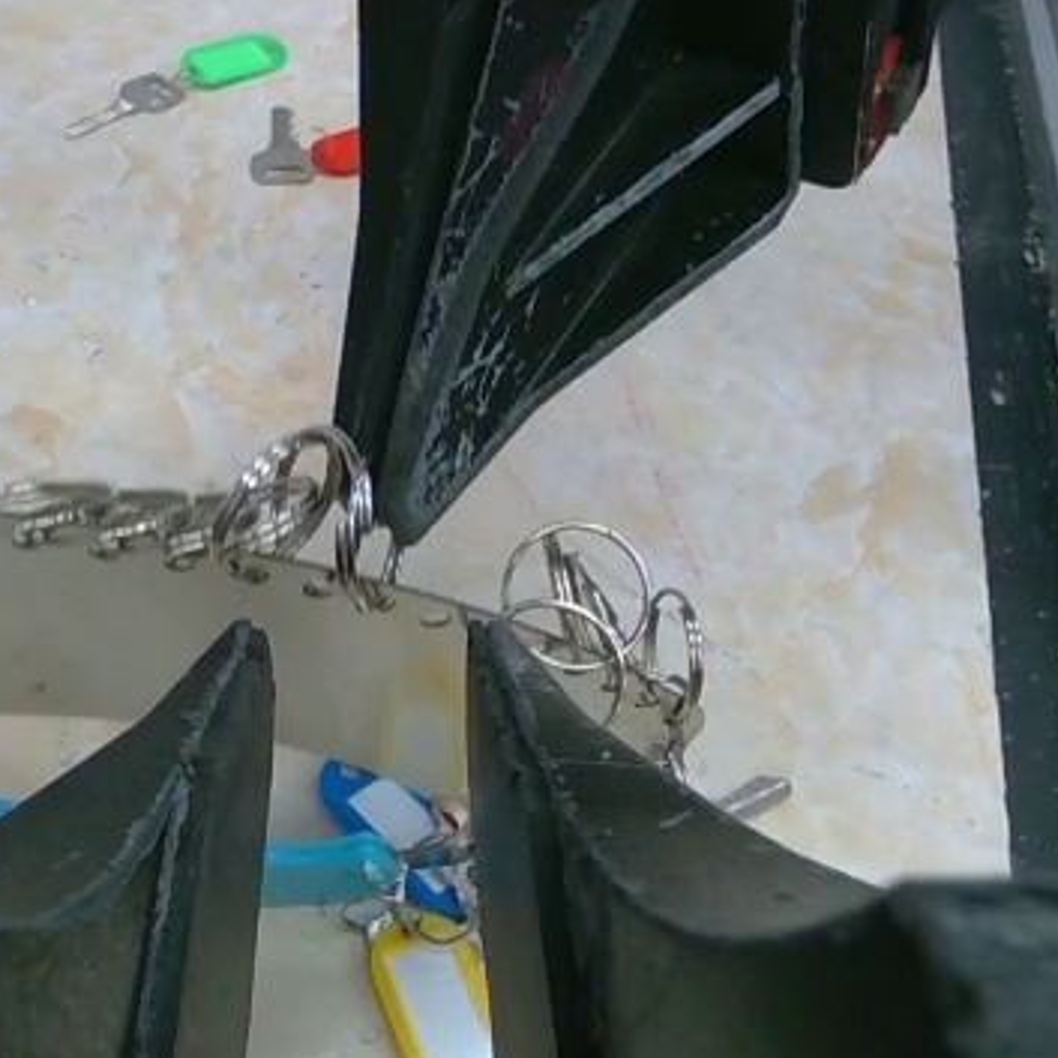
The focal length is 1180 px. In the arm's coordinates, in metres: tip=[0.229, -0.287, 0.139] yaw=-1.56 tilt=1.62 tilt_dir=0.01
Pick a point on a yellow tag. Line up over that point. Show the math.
Yellow tag: at (430, 987)
Going straight down, the gripper lands at: (379, 1009)
Error right in the image: about 0.011 m
Error up in the image: about 0.005 m
Image right, in the arm's axes = (cos(yaw), sin(yaw)) = (cos(-1.56), sin(-1.56)) = (0.011, -1.000)
Image up, in the arm's axes = (-sin(yaw), cos(yaw)) = (1.000, 0.011)
Move = error right * image right + error up * image up = 0.011 * (0.011, -1.000) + 0.005 * (1.000, 0.011) = (0.005, -0.011) m
Target = tip + move = (0.229, -0.287) + (0.005, -0.011) = (0.234, -0.298) m
Distance to move = sqrt(0.005^2 + (-0.011)^2) = 0.012 m
Already lined up (within 0.02 m)? 0.012 < 0.02, so yes
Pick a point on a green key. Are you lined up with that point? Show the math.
Green key: at (238, 58)
Going straight down, the gripper lands at: (379, 1009)
Error right in the image: about -0.061 m
Error up in the image: about 0.379 m
Image right, in the arm's axes = (cos(yaw), sin(yaw)) = (cos(-1.56), sin(-1.56)) = (0.011, -1.000)
Image up, in the arm's axes = (-sin(yaw), cos(yaw)) = (1.000, 0.011)
Move = error right * image right + error up * image up = -0.061 * (0.011, -1.000) + 0.379 * (1.000, 0.011) = (0.378, 0.065) m
Target = tip + move = (0.229, -0.287) + (0.378, 0.065) = (0.607, -0.222) m
Distance to move = sqrt(0.378^2 + 0.065^2) = 0.384 m
Lined up (within 0.02 m)? 0.384 >= 0.02, so no
